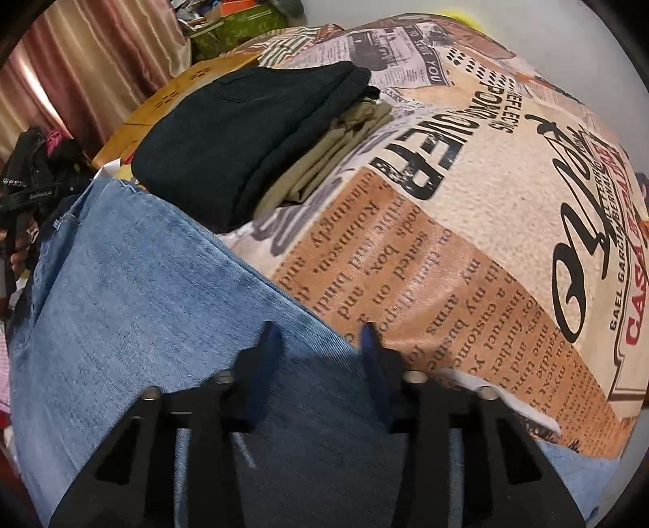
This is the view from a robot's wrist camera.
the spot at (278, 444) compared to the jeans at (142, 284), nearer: spot at (278, 444)
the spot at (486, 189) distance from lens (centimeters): 13.2
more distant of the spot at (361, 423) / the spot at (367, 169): spot at (367, 169)
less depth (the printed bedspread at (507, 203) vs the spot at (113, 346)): spot at (113, 346)
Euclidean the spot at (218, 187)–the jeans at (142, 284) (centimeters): 8.9
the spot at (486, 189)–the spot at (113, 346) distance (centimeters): 25.0
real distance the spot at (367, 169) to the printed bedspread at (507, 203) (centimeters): 9.9
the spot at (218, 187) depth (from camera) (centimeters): 16.7
